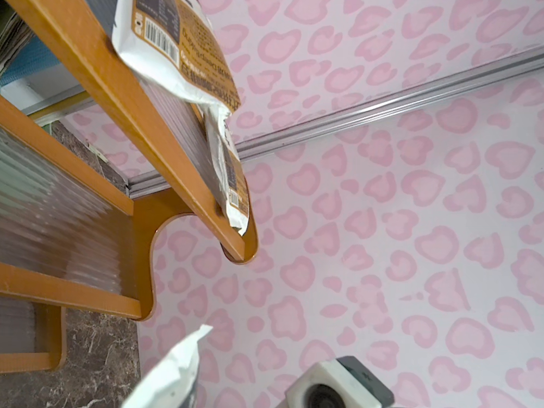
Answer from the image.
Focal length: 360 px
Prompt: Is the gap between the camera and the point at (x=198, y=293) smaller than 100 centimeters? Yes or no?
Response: Yes.

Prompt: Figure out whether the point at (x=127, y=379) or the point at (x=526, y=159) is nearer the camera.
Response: The point at (x=127, y=379).

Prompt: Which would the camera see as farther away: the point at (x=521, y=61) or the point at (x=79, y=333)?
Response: The point at (x=521, y=61).

